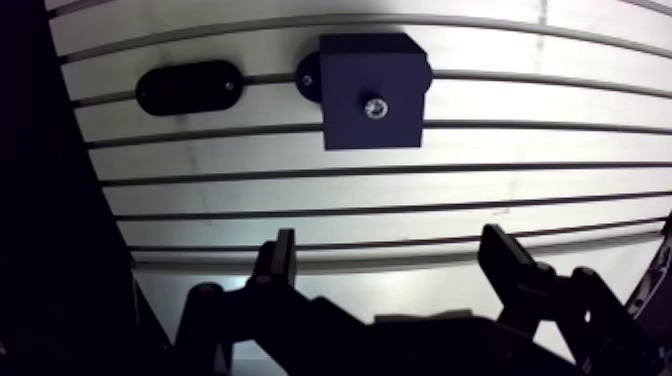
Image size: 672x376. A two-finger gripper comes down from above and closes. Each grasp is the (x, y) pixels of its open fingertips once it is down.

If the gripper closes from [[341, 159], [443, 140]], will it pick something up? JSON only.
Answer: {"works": false, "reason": "slips"}

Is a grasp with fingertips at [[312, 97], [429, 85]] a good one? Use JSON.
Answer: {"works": true}

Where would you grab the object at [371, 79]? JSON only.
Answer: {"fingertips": [[312, 94], [429, 91]]}

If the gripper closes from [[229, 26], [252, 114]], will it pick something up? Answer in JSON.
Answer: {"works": false, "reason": "slips"}

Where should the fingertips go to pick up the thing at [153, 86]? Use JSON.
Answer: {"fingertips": [[155, 47], [183, 129]]}

